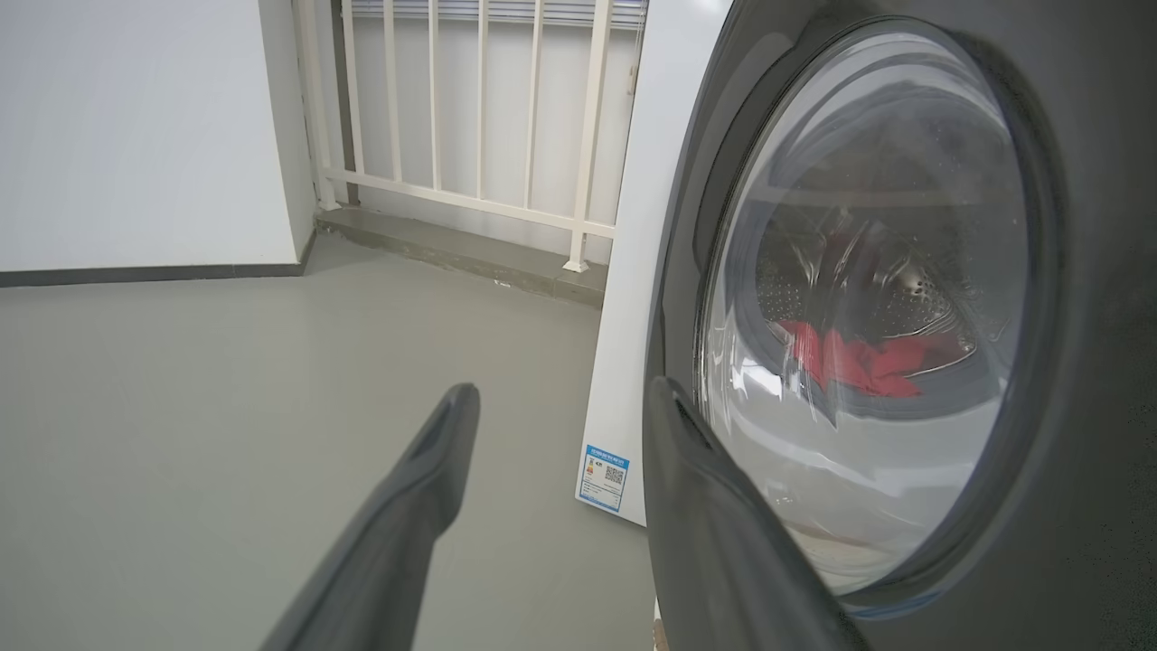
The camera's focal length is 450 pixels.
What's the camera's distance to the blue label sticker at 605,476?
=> Its depth is about 60.7 cm.
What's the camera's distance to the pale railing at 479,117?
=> Its depth is about 115.5 cm.
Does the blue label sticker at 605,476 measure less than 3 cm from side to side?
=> No.
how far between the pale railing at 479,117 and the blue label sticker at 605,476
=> 96.1 cm or so.
